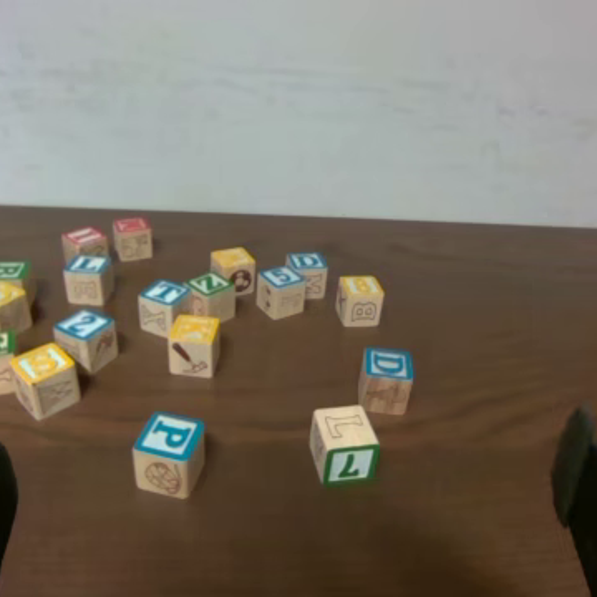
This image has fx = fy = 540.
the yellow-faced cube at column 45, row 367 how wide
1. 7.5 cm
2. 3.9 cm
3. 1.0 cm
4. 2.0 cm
2

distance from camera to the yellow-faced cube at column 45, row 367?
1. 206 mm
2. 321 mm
2

